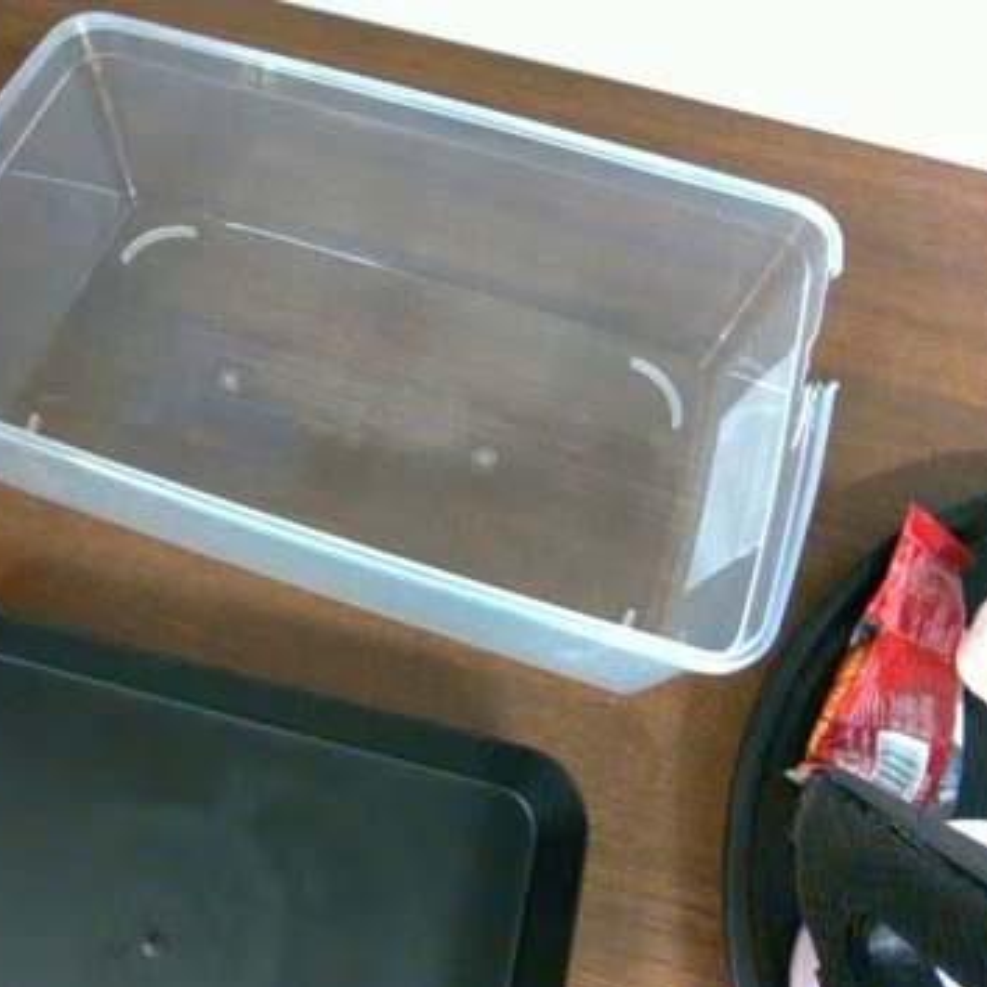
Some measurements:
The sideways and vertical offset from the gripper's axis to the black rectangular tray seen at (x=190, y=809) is 63 mm left and 176 mm down.
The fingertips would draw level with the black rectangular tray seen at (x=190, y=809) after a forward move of 178 mm.
